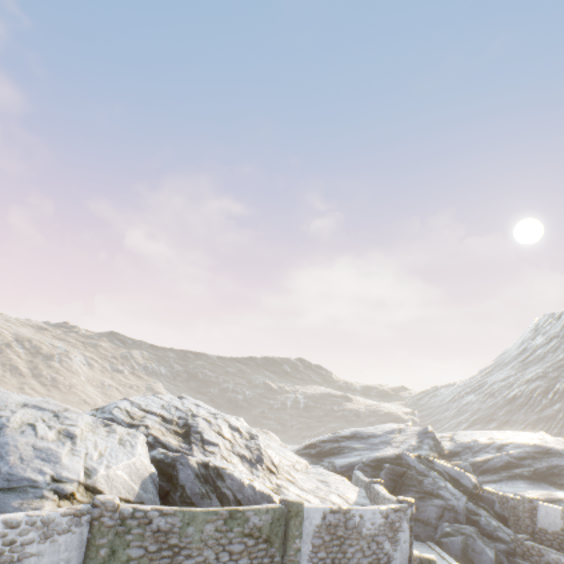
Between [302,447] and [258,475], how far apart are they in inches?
746

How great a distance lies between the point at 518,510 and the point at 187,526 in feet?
70.4

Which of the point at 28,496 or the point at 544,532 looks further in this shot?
the point at 544,532

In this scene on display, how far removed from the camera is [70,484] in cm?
1138

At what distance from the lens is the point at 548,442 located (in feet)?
120

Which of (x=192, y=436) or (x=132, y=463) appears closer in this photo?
(x=132, y=463)

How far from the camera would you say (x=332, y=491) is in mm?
22472

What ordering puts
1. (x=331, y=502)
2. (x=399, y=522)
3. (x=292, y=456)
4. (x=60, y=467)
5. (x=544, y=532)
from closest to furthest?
(x=60, y=467)
(x=399, y=522)
(x=331, y=502)
(x=544, y=532)
(x=292, y=456)

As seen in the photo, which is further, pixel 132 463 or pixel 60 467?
pixel 132 463

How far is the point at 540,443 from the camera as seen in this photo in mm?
35668

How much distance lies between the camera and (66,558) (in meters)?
9.85

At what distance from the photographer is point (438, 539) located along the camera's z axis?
22649mm

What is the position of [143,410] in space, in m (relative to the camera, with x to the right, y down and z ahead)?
(-7.75, 7.27, 22.55)

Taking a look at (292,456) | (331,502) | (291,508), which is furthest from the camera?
(292,456)

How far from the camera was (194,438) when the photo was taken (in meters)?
20.7

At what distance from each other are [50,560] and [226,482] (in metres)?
7.09

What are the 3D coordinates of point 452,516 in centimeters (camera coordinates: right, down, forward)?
(968, 1363, 2371)

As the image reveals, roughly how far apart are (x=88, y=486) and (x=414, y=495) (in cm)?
2050

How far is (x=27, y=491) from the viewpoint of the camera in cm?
1071

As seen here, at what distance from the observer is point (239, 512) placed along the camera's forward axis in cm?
1278

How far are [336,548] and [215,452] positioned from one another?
7720 mm

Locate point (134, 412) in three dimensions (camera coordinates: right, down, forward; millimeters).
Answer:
(-7852, 7048, 21389)

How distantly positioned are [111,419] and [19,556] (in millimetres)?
10121
